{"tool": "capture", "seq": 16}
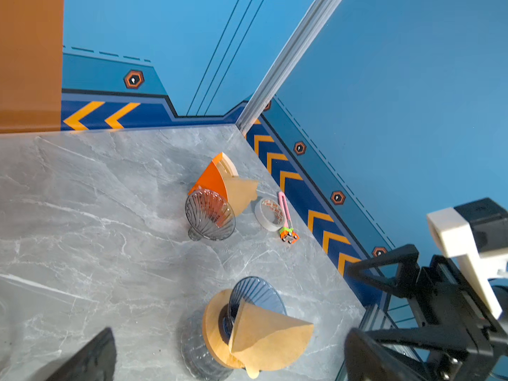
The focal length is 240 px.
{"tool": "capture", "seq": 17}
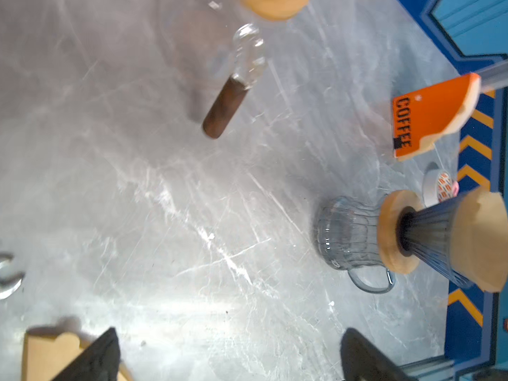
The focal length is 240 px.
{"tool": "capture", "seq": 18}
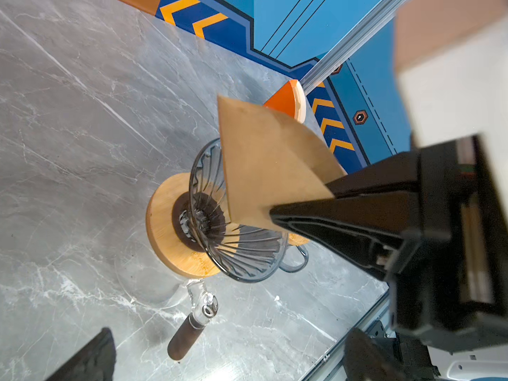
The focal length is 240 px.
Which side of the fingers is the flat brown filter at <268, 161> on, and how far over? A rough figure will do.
right by 1 inch
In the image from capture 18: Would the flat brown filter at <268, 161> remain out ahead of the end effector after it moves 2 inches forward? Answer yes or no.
yes
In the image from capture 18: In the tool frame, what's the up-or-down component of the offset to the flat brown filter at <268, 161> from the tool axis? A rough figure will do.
up by 2 inches
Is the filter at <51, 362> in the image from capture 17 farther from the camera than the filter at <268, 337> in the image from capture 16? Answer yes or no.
no
